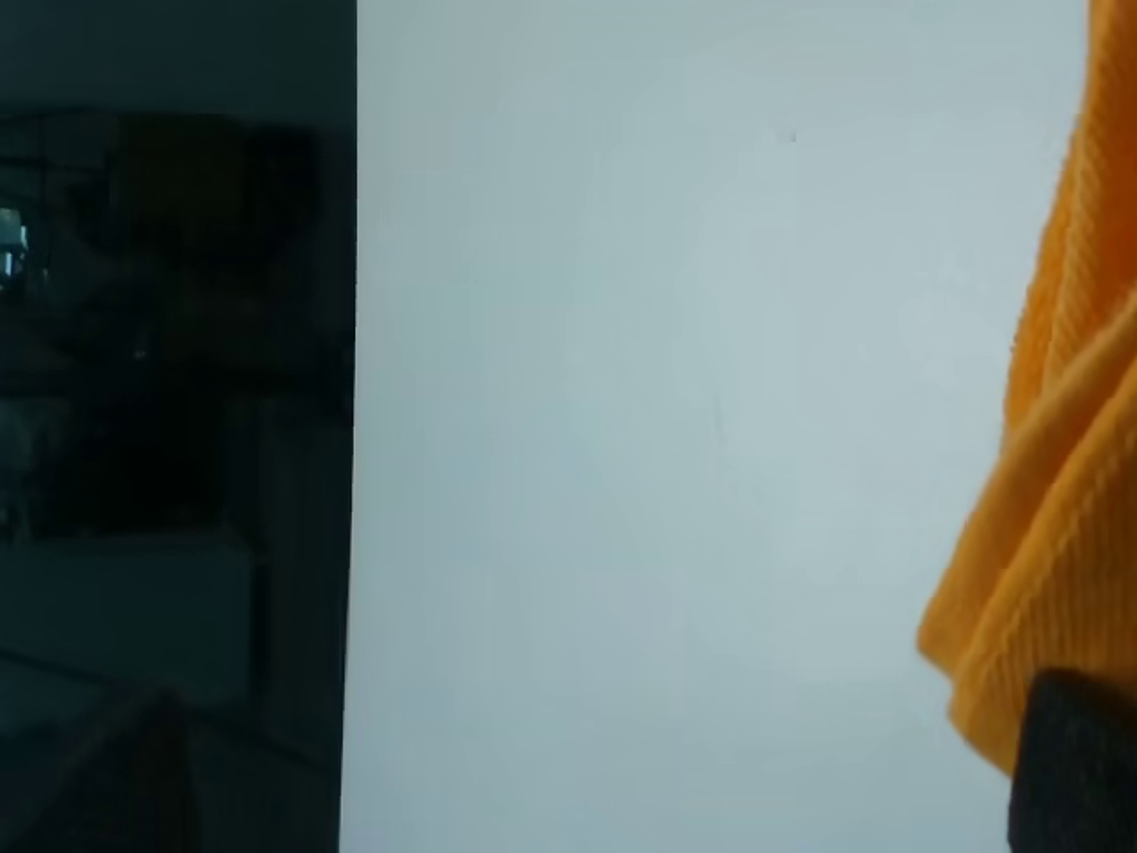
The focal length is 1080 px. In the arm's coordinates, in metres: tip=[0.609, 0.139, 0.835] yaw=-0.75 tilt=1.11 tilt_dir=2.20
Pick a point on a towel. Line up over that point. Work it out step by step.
Towel: pixel (1063, 603)
Where the gripper would land: right of the image
Gap right in the image ≈ 0.030 m (measured parallel to the ground, though from here the point appears left of the landing spot)
Gap up in the image ≈ 0.016 m
Image right, in the arm's axes = (cos(yaw), sin(yaw)) = (cos(-0.75), sin(-0.75)) = (0.732, -0.682)
Image up, in the arm's axes = (-sin(yaw), cos(yaw)) = (0.682, 0.732)
Move = gap right × image right + gap up × image up = 0.030 × (0.732, -0.682) + 0.016 × (0.682, 0.732) = (0.033, -0.009) m
New position = tip + move = (0.609, 0.139) + (0.033, -0.009) = (0.642, 0.130) m
Length of the move = √(0.033² + (-0.009)²) = 0.034 m
Lined up before the move (within 0.02 m)? 0.034 ≥ 0.02, so no
